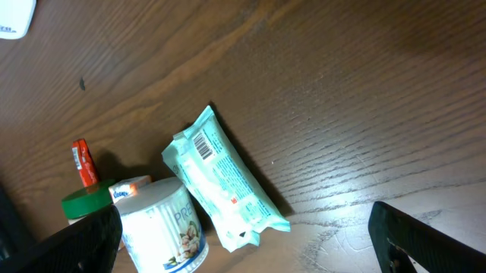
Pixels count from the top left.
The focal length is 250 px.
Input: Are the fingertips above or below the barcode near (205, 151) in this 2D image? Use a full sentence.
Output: The fingertips appear below the barcode near (205, 151) in the 2D image.
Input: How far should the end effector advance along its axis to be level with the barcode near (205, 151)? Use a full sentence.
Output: The remaining forward travel before the fingers are even with the barcode near (205, 151) is 132 mm.
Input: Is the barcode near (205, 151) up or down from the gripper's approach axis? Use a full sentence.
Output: In the end effector's frame, the vertical direction toward the barcode near (205, 151) is down.
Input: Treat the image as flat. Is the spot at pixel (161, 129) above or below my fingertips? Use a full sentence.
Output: The spot at pixel (161, 129) appears above the fingertips in the image.
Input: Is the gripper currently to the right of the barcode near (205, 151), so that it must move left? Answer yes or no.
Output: Yes
